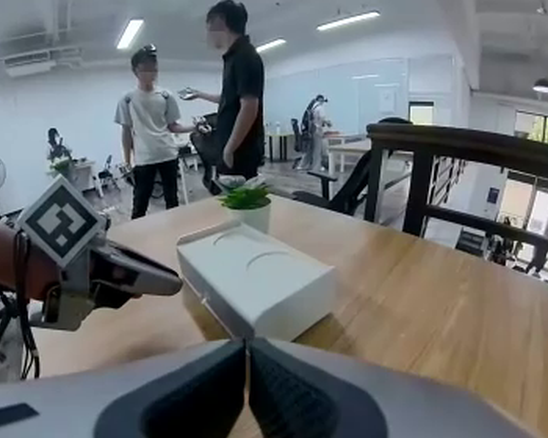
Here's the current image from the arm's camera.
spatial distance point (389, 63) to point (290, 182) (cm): 333
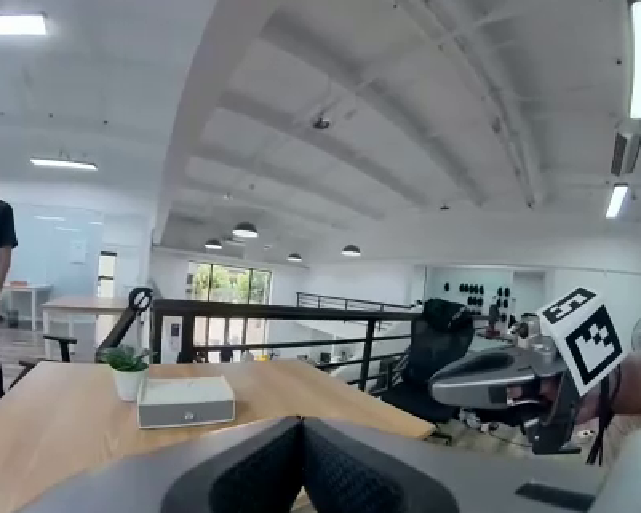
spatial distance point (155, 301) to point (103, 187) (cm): 516
